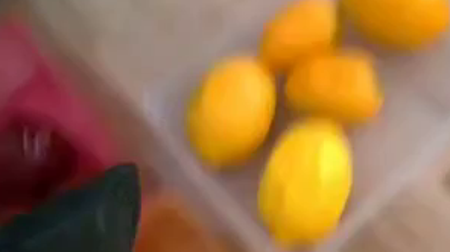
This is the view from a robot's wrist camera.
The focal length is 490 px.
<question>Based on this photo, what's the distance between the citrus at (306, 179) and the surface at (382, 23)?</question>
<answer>141 millimeters</answer>
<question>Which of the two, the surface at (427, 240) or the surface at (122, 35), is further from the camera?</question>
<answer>the surface at (122, 35)</answer>
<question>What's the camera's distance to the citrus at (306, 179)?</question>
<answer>327 millimeters</answer>
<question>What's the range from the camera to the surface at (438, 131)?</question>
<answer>371 millimeters</answer>
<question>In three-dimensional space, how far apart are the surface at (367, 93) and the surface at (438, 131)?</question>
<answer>69 millimeters</answer>
